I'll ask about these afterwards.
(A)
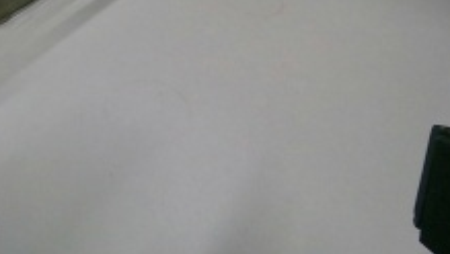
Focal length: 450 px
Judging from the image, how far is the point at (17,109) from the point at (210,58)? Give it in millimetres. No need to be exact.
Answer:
100 millimeters.
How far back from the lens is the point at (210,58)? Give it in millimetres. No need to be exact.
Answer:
233 millimeters.
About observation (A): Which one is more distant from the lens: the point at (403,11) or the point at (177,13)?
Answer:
The point at (403,11).
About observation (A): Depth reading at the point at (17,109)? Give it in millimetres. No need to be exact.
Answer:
182 millimeters.
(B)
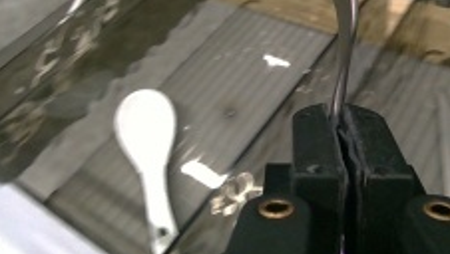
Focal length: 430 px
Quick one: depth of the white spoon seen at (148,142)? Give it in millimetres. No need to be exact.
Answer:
321 millimeters.
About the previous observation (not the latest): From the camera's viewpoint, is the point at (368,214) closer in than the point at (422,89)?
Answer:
Yes.
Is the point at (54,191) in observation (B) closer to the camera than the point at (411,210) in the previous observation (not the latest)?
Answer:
No.
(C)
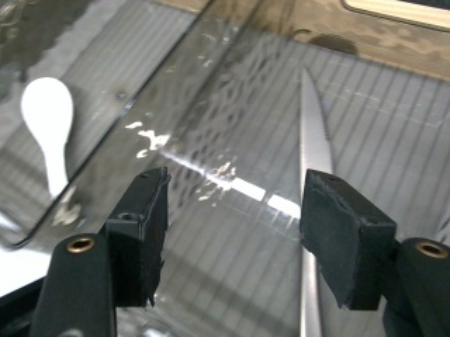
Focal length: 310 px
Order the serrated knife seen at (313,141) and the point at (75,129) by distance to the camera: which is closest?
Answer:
The serrated knife seen at (313,141).
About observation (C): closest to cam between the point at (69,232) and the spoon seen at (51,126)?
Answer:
The point at (69,232).
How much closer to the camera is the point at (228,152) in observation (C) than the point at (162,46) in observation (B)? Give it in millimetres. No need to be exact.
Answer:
176 millimeters.
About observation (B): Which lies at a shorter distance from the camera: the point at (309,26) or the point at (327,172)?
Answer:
The point at (327,172).
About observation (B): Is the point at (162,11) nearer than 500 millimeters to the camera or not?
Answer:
Yes.
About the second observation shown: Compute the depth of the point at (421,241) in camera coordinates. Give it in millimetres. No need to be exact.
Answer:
60 millimeters.
